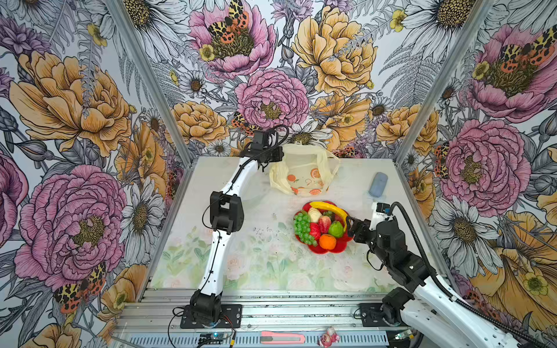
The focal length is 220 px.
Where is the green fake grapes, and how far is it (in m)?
(302, 221), 0.889 m
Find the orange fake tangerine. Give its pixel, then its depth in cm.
(327, 241), 87.1 cm
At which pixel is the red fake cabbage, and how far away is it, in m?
(315, 231), 0.894 m
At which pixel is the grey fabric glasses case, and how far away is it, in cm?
(377, 187), 111.1 cm
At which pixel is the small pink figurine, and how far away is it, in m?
(330, 337), 0.692 m
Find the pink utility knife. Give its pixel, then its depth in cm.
(268, 337), 71.0 cm
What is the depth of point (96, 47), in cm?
66.4
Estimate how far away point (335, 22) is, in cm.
78.5
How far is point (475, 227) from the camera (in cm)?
78.0
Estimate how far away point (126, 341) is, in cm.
71.1
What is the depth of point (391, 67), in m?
0.898
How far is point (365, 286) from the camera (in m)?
0.815
